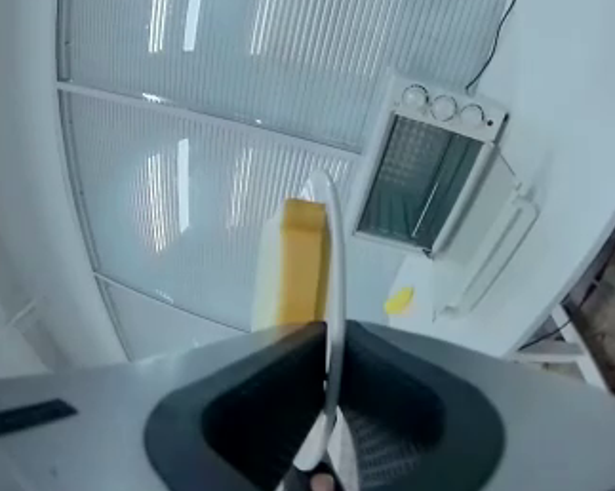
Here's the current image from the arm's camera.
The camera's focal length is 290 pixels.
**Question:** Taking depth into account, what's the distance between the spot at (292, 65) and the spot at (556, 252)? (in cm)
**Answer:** 71.2

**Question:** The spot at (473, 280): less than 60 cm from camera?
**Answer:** Yes

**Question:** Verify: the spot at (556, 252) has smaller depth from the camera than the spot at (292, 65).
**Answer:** Yes

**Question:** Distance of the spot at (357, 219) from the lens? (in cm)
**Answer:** 67.1

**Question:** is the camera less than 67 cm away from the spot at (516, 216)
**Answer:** Yes

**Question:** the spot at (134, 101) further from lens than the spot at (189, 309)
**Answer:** No

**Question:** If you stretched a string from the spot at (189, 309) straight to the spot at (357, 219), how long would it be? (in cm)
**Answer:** 104.2

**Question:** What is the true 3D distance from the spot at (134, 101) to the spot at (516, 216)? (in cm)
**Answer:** 106.8

